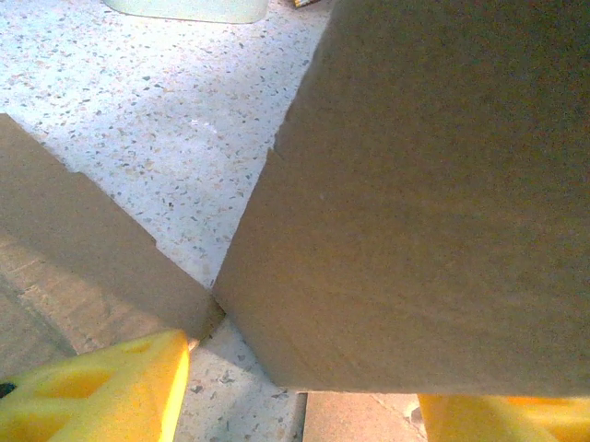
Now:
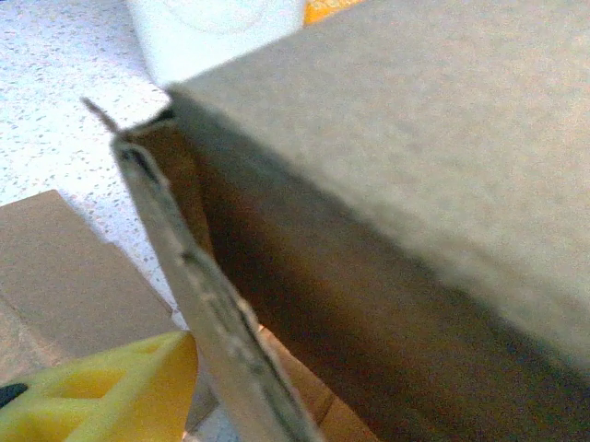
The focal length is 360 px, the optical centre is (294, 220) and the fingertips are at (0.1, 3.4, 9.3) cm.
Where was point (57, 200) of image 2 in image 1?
[9, 124]
